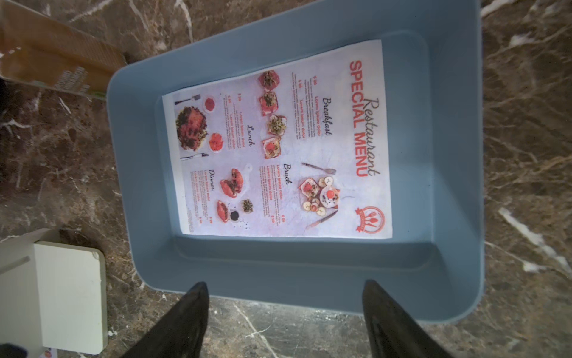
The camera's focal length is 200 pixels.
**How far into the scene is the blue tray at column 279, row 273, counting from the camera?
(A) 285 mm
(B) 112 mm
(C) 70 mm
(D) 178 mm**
(D)

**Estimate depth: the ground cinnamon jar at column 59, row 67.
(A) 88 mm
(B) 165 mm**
(B)

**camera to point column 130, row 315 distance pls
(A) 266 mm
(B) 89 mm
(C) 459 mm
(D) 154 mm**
(A)

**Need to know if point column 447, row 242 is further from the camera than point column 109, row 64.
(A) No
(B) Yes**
(A)

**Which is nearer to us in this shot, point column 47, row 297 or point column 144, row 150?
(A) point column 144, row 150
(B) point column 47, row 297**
(A)

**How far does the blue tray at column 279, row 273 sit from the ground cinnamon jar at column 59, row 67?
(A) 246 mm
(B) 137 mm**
(A)

